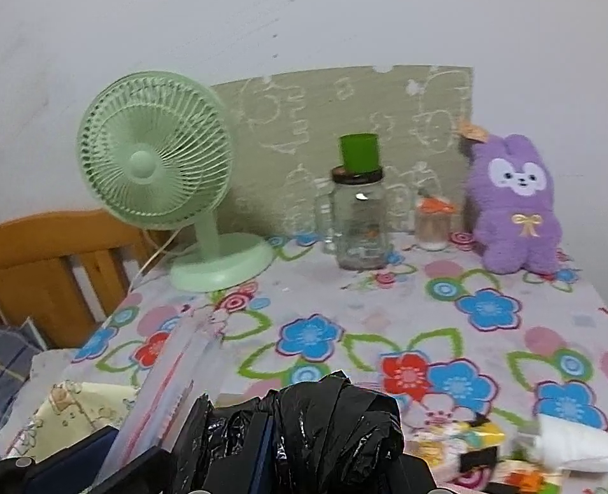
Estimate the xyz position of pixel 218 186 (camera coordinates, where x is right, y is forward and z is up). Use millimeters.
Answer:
(-107, 484, 78)

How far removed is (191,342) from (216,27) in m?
0.578

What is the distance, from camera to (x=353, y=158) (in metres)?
0.498

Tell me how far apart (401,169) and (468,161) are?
112mm

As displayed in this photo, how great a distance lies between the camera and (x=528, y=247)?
479 mm

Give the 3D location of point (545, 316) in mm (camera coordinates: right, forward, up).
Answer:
(289, 402, -71)

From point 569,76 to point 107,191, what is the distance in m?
0.710

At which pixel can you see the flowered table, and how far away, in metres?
(563, 336), 0.365 metres

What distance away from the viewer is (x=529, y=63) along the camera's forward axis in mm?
501

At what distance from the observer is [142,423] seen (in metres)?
0.140

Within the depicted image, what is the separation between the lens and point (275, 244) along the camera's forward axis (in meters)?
0.672

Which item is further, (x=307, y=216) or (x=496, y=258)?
(x=307, y=216)

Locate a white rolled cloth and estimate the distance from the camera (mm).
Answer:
(586, 444), 185 mm

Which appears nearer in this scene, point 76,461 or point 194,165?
point 76,461

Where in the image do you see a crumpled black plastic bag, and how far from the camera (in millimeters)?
(334, 451), 79 millimeters

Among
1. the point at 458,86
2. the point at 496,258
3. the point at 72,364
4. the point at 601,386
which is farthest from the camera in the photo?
the point at 458,86

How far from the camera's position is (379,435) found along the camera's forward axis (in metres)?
0.079

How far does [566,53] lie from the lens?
47.4 centimetres

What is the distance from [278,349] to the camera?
1.372 ft
